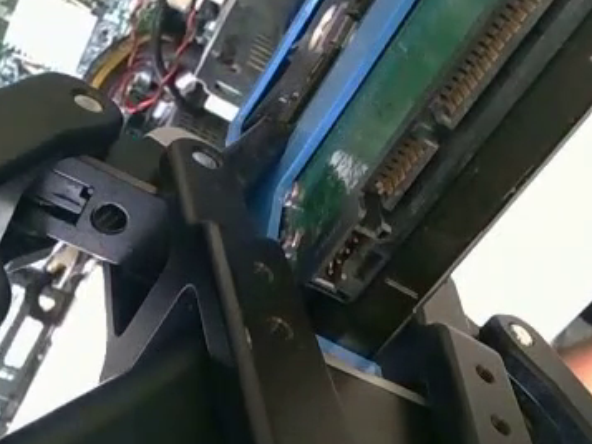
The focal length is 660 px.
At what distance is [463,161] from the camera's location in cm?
10.3

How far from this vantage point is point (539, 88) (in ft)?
0.317

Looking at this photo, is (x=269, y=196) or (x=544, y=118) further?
(x=269, y=196)

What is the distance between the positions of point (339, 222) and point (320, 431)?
4.6cm

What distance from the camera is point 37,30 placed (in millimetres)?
402

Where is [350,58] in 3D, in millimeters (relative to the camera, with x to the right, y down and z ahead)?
(11, -32, 130)

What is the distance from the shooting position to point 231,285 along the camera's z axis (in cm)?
8.5

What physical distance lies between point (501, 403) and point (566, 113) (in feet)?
0.143

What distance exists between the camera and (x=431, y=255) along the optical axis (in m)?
0.110

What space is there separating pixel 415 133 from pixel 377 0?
41mm

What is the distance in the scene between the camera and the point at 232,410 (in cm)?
7.3

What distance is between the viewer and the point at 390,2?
12.3 centimetres

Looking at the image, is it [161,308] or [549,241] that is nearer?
[161,308]

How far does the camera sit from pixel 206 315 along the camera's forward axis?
86mm

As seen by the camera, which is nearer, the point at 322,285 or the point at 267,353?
the point at 267,353

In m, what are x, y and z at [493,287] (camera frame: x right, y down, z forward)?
(0.163, 0.054, 0.547)

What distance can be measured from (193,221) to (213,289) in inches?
0.58

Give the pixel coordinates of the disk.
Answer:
(458,78)
